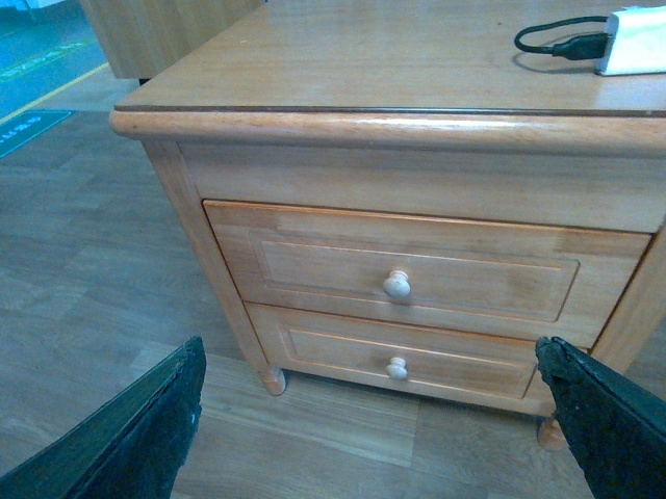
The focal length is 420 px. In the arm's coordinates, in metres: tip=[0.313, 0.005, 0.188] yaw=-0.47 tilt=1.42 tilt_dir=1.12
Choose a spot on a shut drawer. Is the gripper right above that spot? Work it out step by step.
Shut drawer: pixel (416, 272)
Where the gripper would land: below the picture
Gap right in the picture ≈ 0.046 m
Gap up in the picture ≈ 0.227 m
Picture right, in the arm's axes = (cos(yaw), sin(yaw)) = (cos(-0.47), sin(-0.47)) = (0.892, -0.453)
Picture up, in the arm's axes = (-sin(yaw), cos(yaw)) = (0.453, 0.892)
Move = gap right × picture right + gap up × picture up = 0.046 × (0.892, -0.453) + 0.227 × (0.453, 0.892) = (0.144, 0.182) m
Target = tip + move = (0.313, 0.005) + (0.144, 0.182) = (0.457, 0.187) m
Length of the move = √(0.144² + 0.182²) = 0.232 m
Lined up (within 0.02 m)? 0.232 ≥ 0.02, so no
